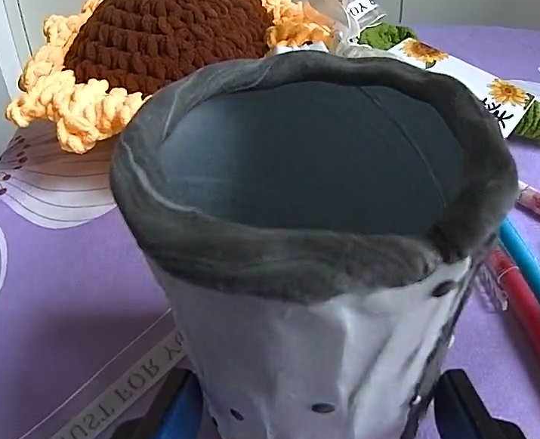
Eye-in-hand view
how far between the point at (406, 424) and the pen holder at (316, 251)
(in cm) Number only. 7.0
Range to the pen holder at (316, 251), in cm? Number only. 6.0
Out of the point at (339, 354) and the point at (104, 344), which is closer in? point at (339, 354)
